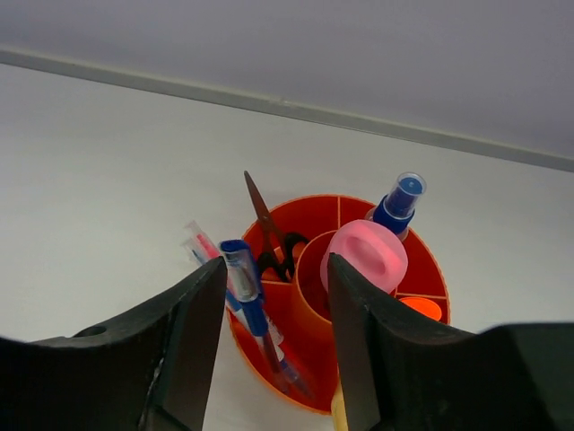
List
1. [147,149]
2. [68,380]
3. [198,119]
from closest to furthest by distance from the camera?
[68,380] < [147,149] < [198,119]

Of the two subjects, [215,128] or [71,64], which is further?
[71,64]

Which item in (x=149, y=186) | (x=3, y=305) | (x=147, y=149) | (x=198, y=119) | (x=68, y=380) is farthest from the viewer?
(x=198, y=119)

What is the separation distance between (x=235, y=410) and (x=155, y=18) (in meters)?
0.412

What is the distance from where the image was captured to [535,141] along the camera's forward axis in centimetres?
45.1

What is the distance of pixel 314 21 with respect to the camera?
37.2cm

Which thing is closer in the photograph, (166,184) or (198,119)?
(166,184)

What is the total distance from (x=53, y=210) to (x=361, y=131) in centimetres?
34.8

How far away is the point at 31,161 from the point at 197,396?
0.382m

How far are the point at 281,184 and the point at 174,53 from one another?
219 mm

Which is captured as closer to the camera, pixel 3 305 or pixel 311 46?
pixel 3 305

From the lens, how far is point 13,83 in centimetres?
42.7

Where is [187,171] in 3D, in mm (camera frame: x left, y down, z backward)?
(109, -50, -382)

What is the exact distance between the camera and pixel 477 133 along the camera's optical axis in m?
0.455

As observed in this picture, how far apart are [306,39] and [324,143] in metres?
0.115

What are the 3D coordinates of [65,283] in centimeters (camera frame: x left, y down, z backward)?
(19.8, 5.8, -31.1)

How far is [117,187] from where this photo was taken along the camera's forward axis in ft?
1.198

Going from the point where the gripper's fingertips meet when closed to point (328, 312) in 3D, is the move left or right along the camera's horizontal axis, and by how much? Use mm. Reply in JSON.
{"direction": "right", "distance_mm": 28}

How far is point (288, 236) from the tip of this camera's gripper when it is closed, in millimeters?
108

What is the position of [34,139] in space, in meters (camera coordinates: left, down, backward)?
(0.281, -0.087, -0.388)

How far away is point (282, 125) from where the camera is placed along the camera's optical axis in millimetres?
429

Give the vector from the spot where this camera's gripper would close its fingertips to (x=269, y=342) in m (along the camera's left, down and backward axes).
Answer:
(0.006, 0.055, -0.062)

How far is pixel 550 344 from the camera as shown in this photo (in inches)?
1.31

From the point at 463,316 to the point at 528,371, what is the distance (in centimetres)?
33.4

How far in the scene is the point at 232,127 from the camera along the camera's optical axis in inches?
16.57

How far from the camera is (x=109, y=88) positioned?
43.7cm

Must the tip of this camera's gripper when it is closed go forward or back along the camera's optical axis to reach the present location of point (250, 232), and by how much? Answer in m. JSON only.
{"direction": "forward", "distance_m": 0.101}
